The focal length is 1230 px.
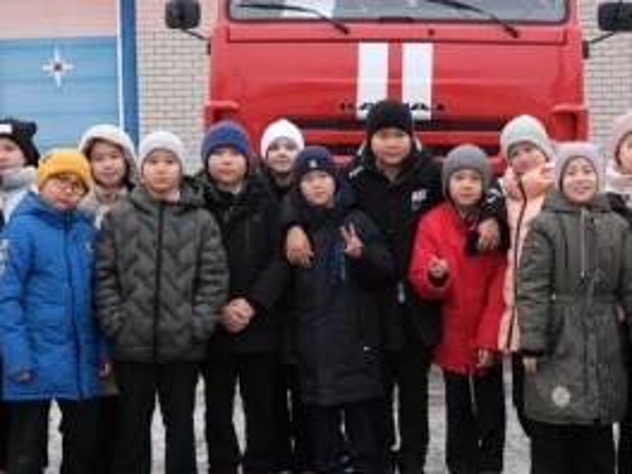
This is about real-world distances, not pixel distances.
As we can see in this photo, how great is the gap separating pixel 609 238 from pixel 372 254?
99 cm

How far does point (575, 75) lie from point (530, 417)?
9.54ft

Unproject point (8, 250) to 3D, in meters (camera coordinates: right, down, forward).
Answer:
(-1.20, 0.05, 4.87)

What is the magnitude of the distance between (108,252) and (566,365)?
6.17ft

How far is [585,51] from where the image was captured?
7510 millimetres

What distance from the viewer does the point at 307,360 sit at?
17.1 feet

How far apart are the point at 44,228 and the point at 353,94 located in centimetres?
256

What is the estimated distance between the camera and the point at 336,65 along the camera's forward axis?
7.09m

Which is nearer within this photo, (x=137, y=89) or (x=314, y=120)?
(x=314, y=120)

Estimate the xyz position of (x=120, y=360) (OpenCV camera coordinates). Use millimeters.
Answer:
(-784, 498, 5017)

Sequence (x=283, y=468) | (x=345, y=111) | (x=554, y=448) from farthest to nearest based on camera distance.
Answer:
(x=345, y=111) > (x=283, y=468) > (x=554, y=448)

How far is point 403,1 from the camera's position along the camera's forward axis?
7.38 meters

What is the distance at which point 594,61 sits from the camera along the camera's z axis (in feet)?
47.4

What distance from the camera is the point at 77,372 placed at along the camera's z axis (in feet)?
16.2

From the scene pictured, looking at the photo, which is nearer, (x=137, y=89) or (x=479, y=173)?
(x=479, y=173)

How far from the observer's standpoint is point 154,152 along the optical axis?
510 cm

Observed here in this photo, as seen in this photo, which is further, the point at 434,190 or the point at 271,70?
the point at 271,70

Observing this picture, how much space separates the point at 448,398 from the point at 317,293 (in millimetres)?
789

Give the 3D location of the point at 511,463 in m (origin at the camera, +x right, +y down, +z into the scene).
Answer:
(0.99, 1.14, 6.15)

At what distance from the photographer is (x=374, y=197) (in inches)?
217

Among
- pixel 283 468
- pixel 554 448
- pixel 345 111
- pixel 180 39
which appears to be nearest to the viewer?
pixel 554 448

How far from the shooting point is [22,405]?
4.98 m

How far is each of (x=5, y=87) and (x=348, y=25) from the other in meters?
9.30
